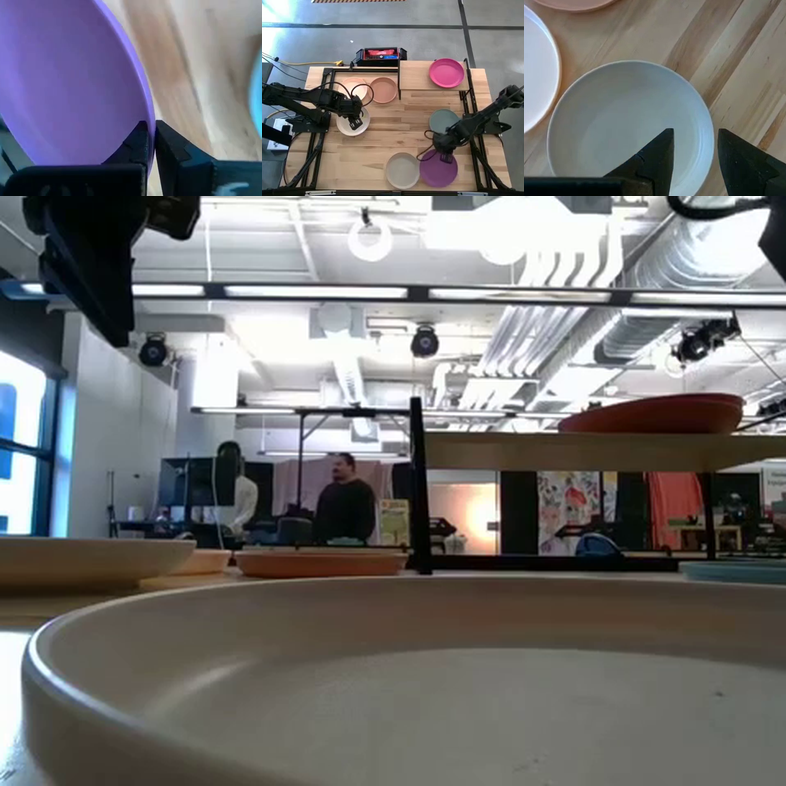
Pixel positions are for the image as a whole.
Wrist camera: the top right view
end effector lateral offset to the white plate @ x=613, y=119	100 millimetres left
